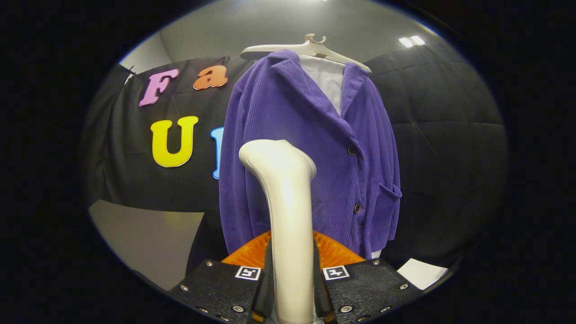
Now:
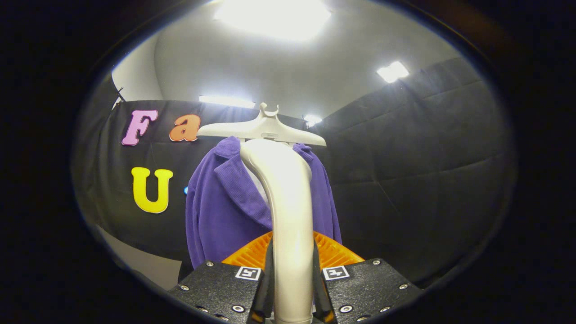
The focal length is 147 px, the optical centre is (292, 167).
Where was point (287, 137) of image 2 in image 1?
[336, 58]
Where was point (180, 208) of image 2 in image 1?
[205, 156]
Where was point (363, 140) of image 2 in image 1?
[398, 86]
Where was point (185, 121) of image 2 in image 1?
[210, 71]
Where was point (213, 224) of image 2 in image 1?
[267, 124]
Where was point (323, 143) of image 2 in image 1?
[369, 72]
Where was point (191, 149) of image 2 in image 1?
[217, 95]
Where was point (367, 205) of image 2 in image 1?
[406, 149]
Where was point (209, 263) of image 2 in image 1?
on the gripper
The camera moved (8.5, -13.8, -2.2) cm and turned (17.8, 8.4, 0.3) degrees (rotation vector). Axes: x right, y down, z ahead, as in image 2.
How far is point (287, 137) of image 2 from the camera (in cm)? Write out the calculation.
Match in image 1: (336, 58)
Lens distortion: too large to triangulate
Depth: about 40.2 cm
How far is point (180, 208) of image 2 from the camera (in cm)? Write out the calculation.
Match in image 1: (205, 156)
Lens distortion: too large to triangulate
Depth: about 62.8 cm
